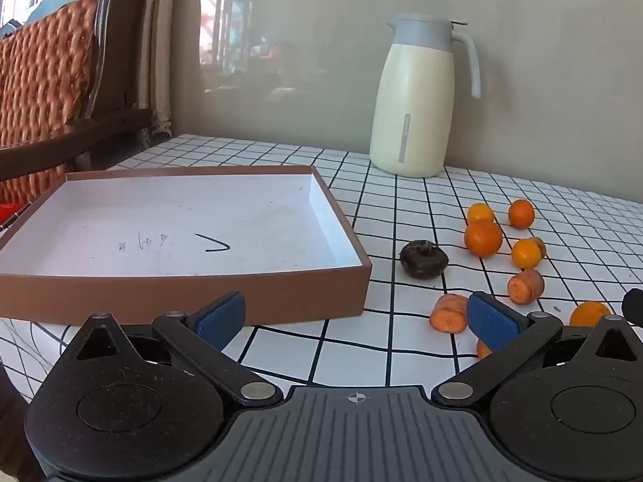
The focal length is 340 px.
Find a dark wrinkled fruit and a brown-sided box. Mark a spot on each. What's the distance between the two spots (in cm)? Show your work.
Dark wrinkled fruit: at (423, 260), depth: about 28.7 cm
Brown-sided box: at (135, 246), depth: about 27.4 cm
Difference in the image plane: about 27.1 cm
Depth difference = 28.7 - 27.4 = 1.3 cm
Distance = sqrt(difference in the image plane^2 + depth difference^2) = sqrt(27.1^2 + 1.3^2) = 27.1 cm
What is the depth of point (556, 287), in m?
0.294
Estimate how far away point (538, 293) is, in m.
0.258
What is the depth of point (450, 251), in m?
0.344
